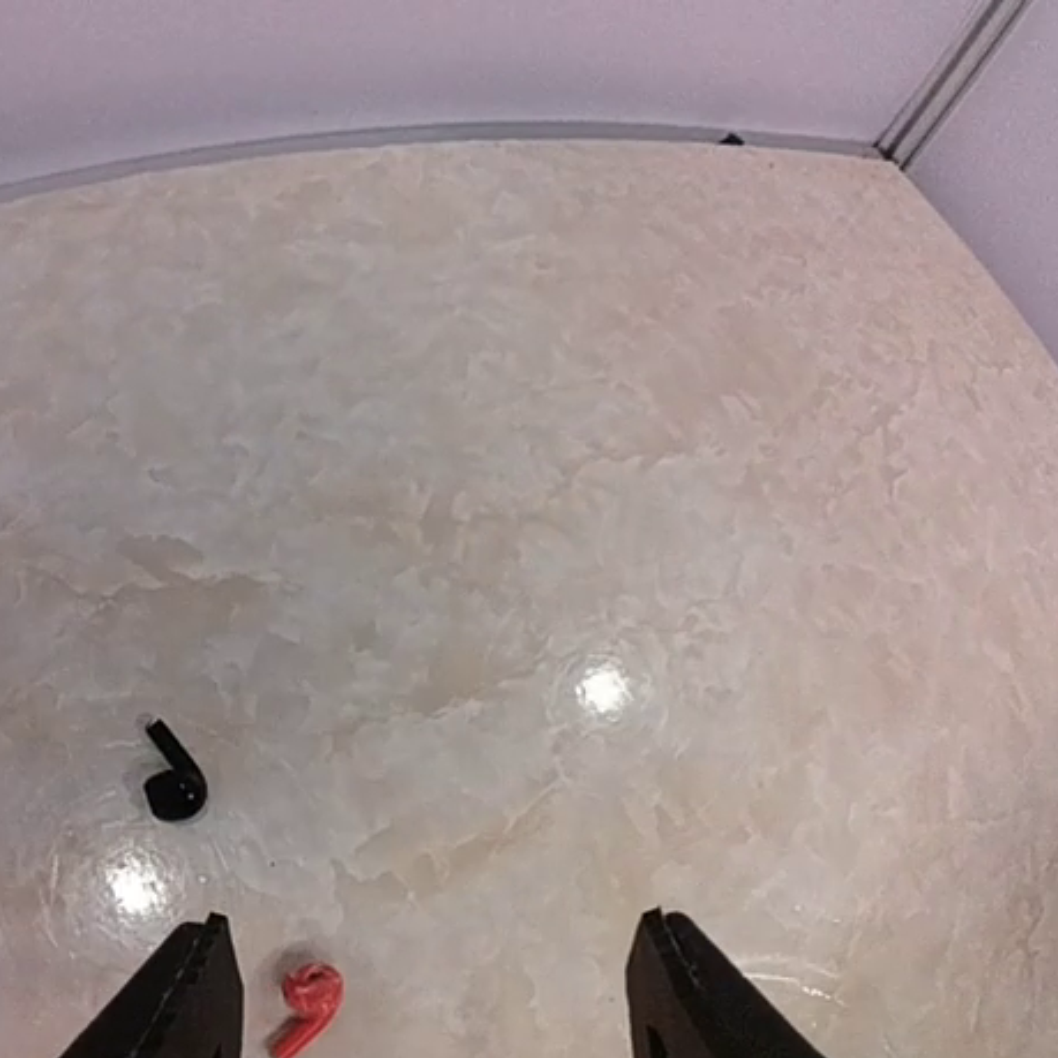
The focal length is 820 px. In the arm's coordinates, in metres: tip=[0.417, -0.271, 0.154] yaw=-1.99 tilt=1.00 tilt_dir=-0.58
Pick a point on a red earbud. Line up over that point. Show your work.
Red earbud: at (314, 990)
Spot straight below the gripper: (317, 969)
Gap right in the image: about -0.001 m
Gap up in the image: about -0.006 m
Image right, in the arm's axes = (cos(yaw), sin(yaw)) = (cos(-1.99), sin(-1.99)) = (-0.407, -0.913)
Image up, in the arm's axes = (-sin(yaw), cos(yaw)) = (0.913, -0.407)
Move = gap right * image right + gap up * image up = -0.001 * (-0.407, -0.913) + (-0.006) * (0.913, -0.407) = (-0.005, 0.003) m
Target = tip + move = (0.417, -0.271) + (-0.005, 0.003) = (0.412, -0.268) m
Length of the move = sqrt((-0.005)^2 + 0.003^2) = 0.006 m
Lined up before moving (within 0.02 m)? 0.006 < 0.02, so yes
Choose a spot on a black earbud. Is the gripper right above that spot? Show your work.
Black earbud: at (176, 794)
Spot straight below the gripper: (317, 969)
Gap right in the image: about -0.042 m
Gap up in the image: about 0.048 m
Image right, in the arm's axes = (cos(yaw), sin(yaw)) = (cos(-1.99), sin(-1.99)) = (-0.407, -0.913)
Image up, in the arm's axes = (-sin(yaw), cos(yaw)) = (0.913, -0.407)
Move = gap right * image right + gap up * image up = -0.042 * (-0.407, -0.913) + 0.048 * (0.913, -0.407) = (0.061, 0.019) m
Target = tip + move = (0.417, -0.271) + (0.061, 0.019) = (0.478, -0.252) m
Length of the move = sqrt(0.061^2 + 0.019^2) = 0.064 m
Lined up (within 0.02 m)? 0.064 >= 0.02, so no
